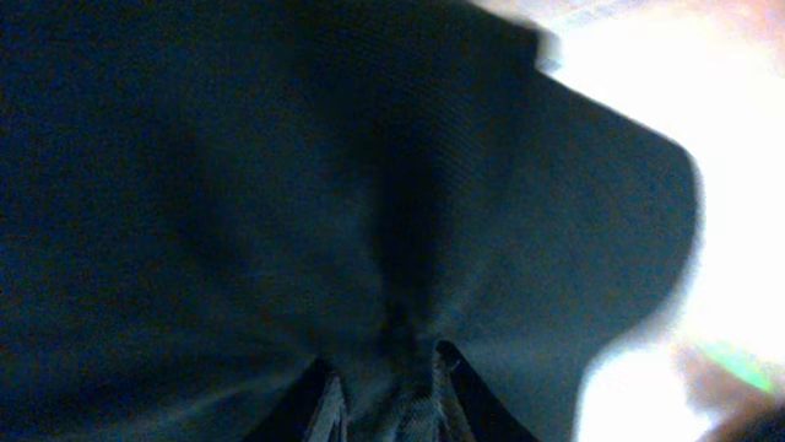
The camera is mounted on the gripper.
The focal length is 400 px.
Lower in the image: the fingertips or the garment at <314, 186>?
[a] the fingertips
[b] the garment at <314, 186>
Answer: [a]
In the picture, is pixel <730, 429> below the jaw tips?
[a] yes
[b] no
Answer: [a]
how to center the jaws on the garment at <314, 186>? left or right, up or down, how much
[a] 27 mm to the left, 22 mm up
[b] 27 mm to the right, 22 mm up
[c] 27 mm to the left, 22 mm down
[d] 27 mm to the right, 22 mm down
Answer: [a]
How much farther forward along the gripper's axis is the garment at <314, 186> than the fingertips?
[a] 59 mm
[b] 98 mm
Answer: [a]
